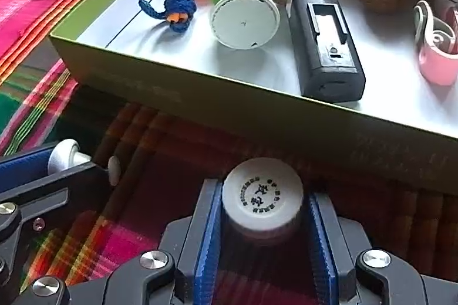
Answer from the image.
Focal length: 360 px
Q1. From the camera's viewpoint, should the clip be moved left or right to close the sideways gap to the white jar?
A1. left

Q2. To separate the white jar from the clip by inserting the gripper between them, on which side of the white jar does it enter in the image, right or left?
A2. right

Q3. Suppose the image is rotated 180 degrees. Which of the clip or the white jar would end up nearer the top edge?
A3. the white jar

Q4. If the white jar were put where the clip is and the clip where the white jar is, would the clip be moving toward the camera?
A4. yes

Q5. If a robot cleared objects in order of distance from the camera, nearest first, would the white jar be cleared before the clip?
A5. yes

